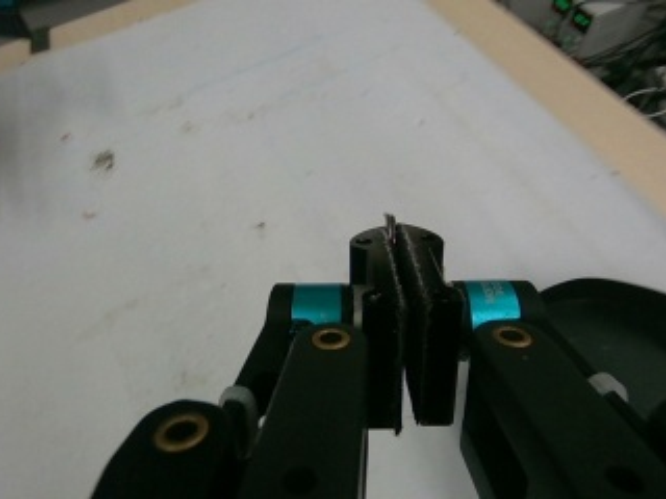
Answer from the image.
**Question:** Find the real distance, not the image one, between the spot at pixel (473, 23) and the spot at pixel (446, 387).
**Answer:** approx. 433 millimeters

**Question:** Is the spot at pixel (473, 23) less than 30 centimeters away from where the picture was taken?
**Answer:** no

